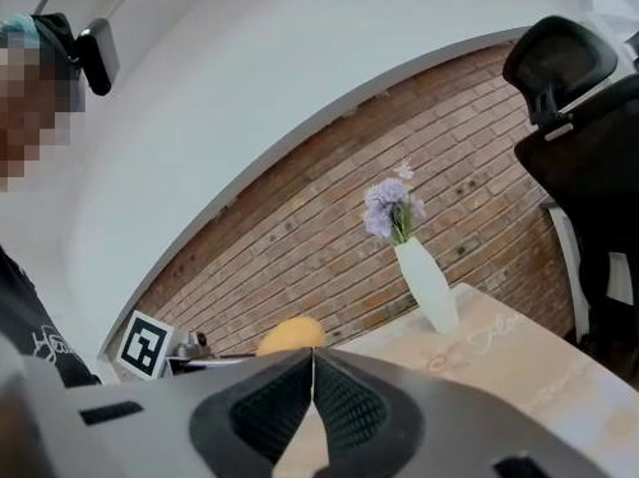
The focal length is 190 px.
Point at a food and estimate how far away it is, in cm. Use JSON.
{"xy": [297, 333], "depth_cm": 20.5}
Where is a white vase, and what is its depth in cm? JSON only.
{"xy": [427, 283], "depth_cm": 33.7}
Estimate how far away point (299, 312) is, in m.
0.779
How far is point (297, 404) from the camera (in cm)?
9.1
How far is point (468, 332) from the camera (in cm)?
29.7
